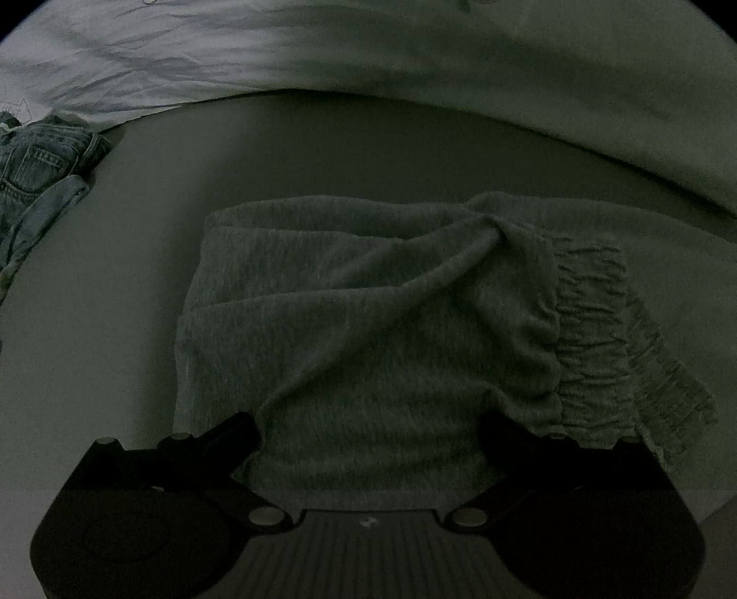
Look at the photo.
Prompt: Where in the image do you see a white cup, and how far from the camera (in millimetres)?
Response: White cup not visible.

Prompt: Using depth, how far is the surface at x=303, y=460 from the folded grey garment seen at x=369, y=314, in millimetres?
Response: 62 mm.

